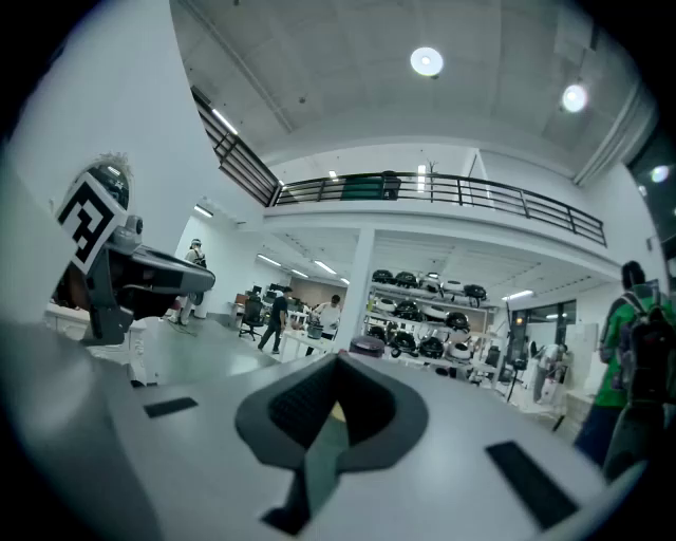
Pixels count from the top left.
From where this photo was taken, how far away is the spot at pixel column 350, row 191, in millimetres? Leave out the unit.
2890
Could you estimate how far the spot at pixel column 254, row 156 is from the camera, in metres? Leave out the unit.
2.683
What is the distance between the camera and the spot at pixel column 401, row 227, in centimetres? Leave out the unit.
213.2
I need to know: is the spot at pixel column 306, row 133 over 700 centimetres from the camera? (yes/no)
No.
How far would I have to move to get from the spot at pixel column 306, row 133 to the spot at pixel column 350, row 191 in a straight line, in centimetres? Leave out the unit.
262.0
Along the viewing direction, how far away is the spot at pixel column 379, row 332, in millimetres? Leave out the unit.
2171
